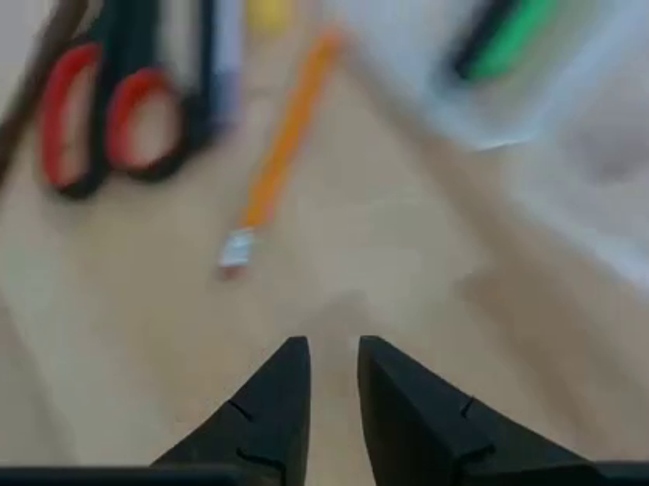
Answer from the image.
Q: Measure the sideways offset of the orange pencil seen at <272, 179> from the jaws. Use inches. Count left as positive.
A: 0.8
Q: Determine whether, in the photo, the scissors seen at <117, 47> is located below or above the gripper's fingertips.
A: above
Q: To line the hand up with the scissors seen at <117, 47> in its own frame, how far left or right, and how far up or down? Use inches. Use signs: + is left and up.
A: (3.4, 2.9)
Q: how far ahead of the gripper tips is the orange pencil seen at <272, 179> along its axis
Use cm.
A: 9.7
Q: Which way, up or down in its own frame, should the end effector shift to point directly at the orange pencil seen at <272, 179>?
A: up
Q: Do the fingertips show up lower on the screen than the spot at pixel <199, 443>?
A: no
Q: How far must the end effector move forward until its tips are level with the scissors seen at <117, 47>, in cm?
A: 13.7
